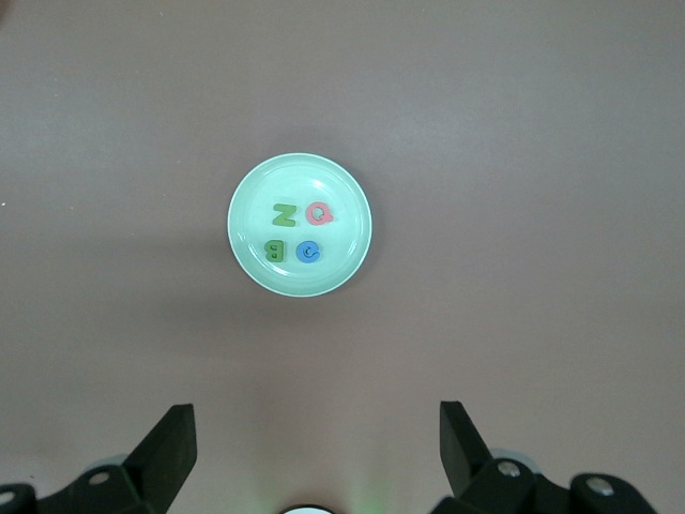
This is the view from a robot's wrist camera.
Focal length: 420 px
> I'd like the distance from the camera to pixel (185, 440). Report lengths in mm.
roughly 139 millimetres
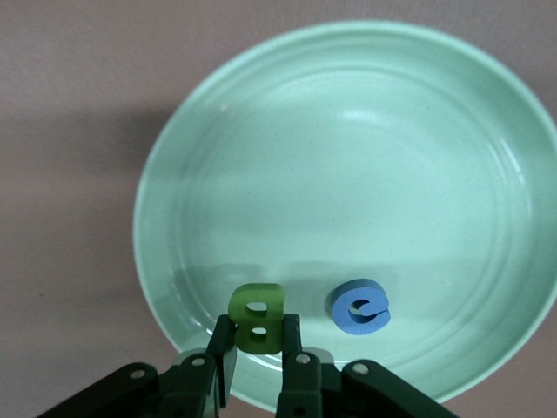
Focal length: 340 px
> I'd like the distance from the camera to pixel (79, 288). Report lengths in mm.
roughly 195 millimetres
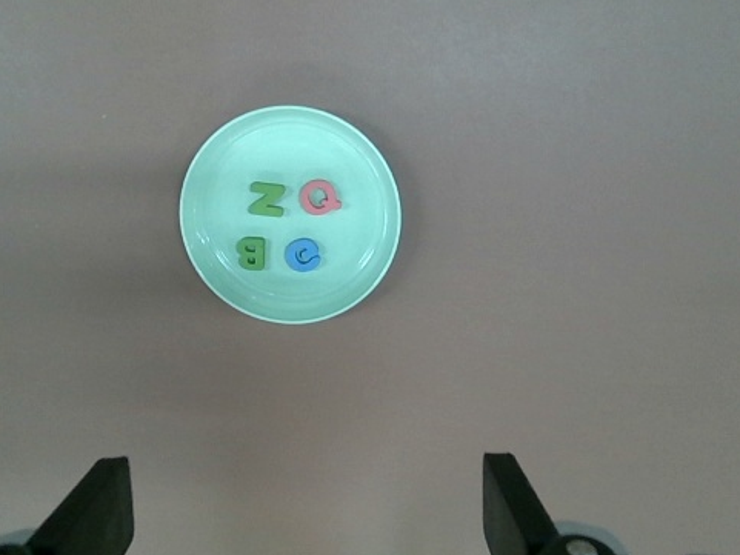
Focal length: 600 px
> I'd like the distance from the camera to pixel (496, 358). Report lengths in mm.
roughly 593 millimetres
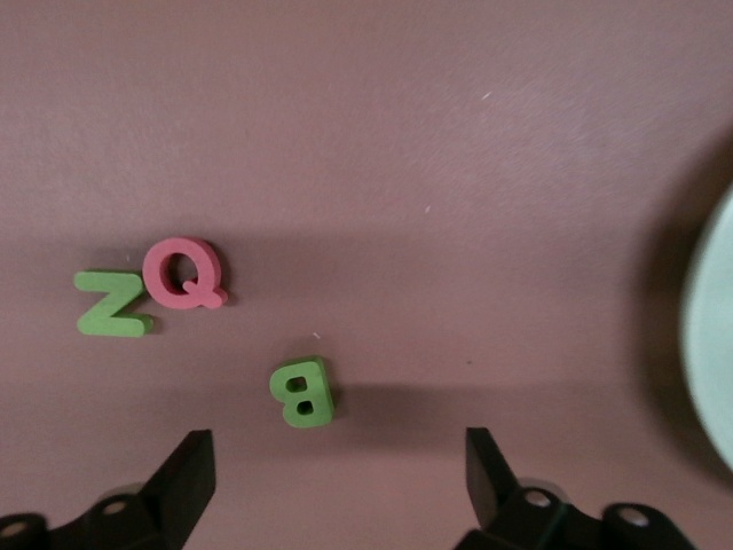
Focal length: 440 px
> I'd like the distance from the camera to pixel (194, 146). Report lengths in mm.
roughly 194 millimetres
